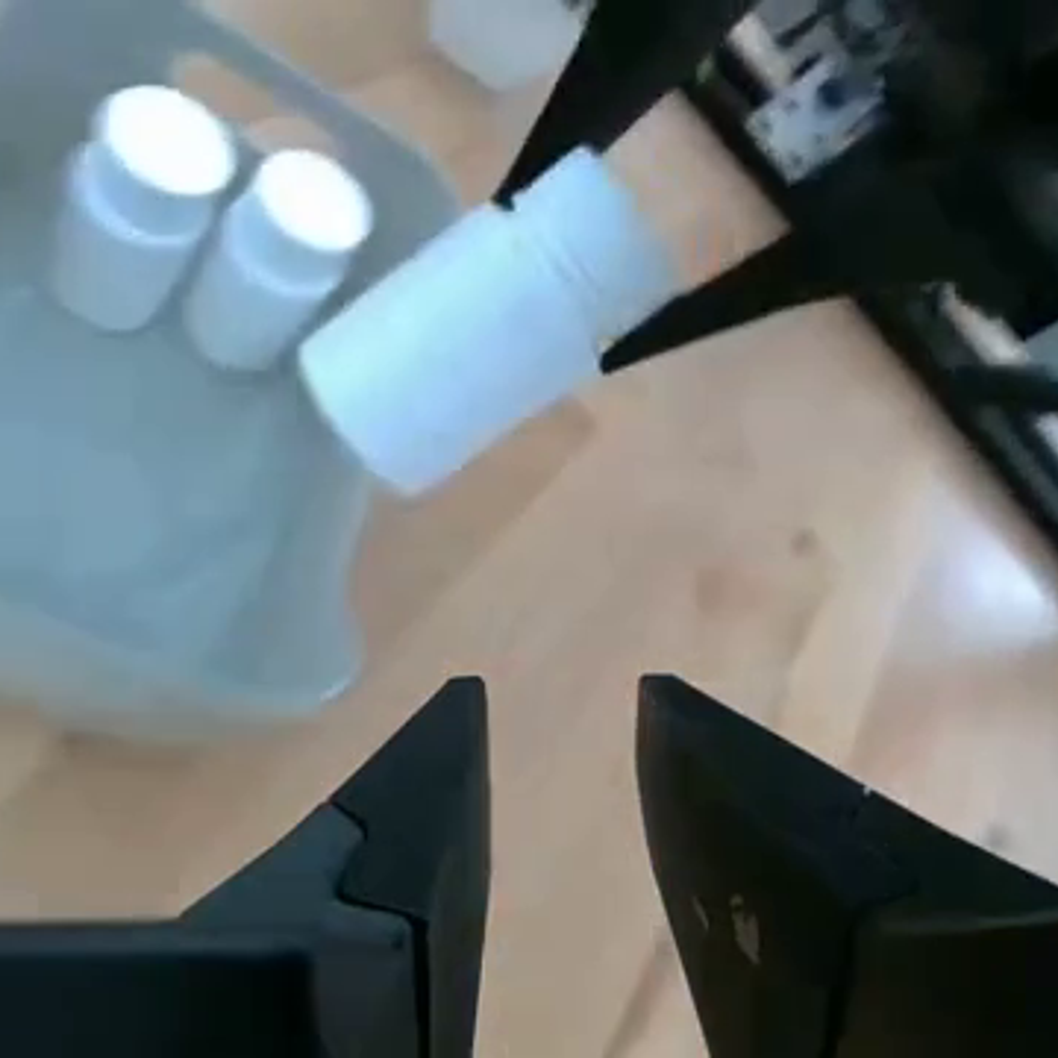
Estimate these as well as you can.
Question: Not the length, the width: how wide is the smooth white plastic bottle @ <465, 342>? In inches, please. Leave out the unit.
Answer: 1.5

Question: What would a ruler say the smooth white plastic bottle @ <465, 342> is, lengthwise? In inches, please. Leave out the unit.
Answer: 2.7

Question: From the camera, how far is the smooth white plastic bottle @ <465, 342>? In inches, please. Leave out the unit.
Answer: 6.9

